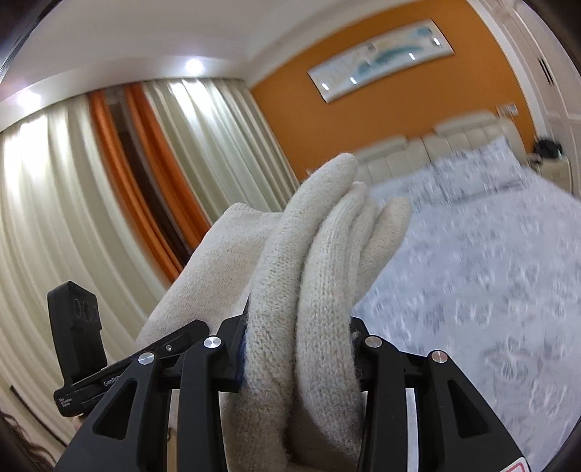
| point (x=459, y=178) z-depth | 44 inches |
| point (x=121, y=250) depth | 41 inches |
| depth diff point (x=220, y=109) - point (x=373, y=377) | 69 inches |
